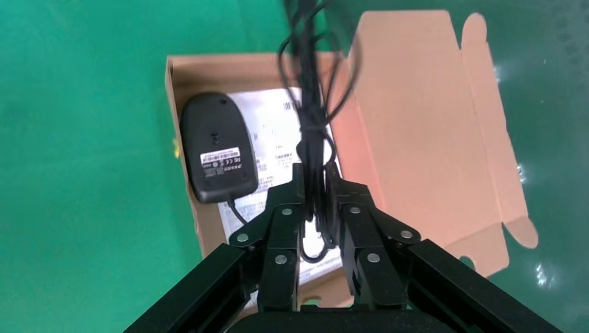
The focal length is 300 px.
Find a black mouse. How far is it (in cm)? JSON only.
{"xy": [217, 148], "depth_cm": 26.5}
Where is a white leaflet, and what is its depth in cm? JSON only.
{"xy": [278, 131], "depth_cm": 33.3}
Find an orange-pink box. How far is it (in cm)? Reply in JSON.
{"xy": [229, 63], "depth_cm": 27.6}
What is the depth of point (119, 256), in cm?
25.4
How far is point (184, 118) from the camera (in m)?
0.26
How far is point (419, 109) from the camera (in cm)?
32.8
